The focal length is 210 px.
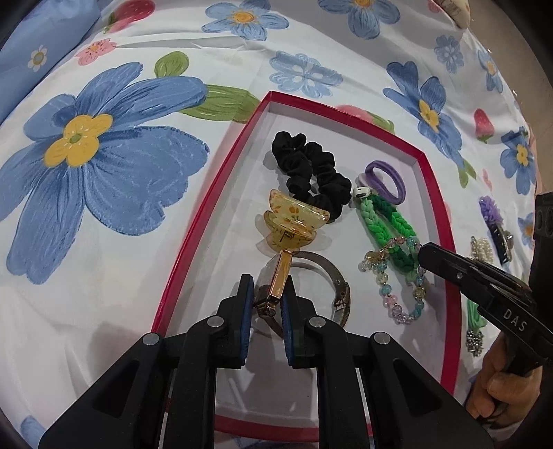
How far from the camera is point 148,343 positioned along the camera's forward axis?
0.062 metres

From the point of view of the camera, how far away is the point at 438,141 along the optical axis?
0.975 feet

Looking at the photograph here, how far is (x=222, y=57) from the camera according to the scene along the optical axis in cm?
22.7

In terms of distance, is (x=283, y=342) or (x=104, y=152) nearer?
(x=283, y=342)

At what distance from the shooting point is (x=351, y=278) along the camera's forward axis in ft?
0.472

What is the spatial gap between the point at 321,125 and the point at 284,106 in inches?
1.88

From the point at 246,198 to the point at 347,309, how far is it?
0.106m

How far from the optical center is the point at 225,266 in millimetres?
130

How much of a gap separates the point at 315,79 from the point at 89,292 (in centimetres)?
35.8

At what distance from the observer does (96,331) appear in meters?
0.085

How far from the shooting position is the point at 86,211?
0.113m

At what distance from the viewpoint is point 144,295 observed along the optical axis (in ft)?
0.351

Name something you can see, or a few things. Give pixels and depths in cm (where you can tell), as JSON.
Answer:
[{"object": "purple clip", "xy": [494, 221]}, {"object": "green braided band", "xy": [387, 228]}, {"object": "black scrunchie", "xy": [311, 173], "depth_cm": 16.1}, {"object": "shallow red-rimmed white tray", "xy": [214, 193], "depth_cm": 13.4}, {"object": "pastel beaded bracelet", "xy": [401, 287]}, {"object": "purple hair tie", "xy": [385, 180]}]

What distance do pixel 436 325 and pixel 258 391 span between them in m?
0.160

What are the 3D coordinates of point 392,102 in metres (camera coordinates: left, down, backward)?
(-0.226, -0.225, -0.285)

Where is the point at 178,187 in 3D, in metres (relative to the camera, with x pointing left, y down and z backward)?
(0.063, -0.029, -0.143)

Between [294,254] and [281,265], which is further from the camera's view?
[294,254]

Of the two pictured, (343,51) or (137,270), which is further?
(343,51)
